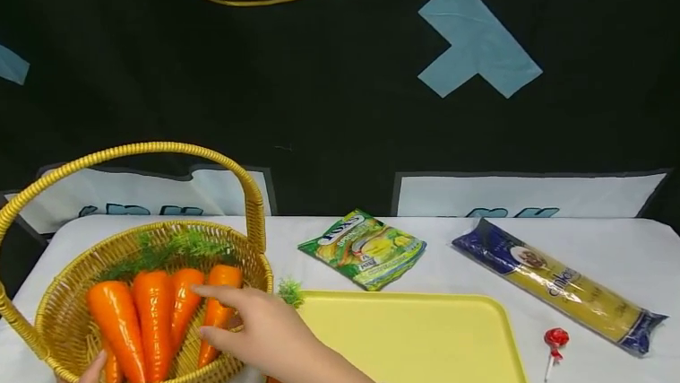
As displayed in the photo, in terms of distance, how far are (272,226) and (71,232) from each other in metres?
0.304

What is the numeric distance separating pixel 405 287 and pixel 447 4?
389 millimetres

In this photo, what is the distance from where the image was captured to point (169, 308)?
504 millimetres

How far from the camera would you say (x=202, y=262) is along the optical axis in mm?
602

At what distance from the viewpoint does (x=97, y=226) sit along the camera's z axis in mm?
688

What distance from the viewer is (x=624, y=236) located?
2.261 ft

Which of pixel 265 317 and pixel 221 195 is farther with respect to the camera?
pixel 221 195

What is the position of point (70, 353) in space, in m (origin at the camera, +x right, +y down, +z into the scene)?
(-0.300, 0.202, 0.482)

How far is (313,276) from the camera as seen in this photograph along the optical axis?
2.020ft

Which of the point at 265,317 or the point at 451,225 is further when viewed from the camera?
the point at 451,225

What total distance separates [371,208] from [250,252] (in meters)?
0.239

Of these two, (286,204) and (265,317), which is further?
(286,204)

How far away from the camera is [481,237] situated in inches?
25.65

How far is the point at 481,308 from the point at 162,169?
1.594 ft

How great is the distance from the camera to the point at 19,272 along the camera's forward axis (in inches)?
23.95

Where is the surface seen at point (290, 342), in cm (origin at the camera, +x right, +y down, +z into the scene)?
(-4.1, 14.2, 35.8)

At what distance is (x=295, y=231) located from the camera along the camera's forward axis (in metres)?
0.692

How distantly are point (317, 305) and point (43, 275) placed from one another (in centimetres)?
38.5

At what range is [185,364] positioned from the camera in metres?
0.492

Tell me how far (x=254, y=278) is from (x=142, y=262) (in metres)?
0.149

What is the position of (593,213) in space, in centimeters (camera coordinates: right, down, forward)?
(42.7, 4.2, 71.7)
